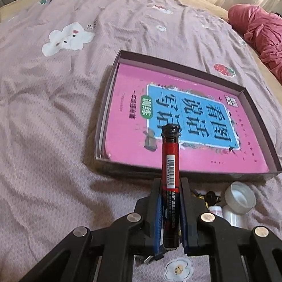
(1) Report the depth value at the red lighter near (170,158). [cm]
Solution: 10.4 centimetres
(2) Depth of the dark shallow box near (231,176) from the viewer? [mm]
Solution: 212 millimetres
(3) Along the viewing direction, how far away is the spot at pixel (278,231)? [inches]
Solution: 8.1 inches
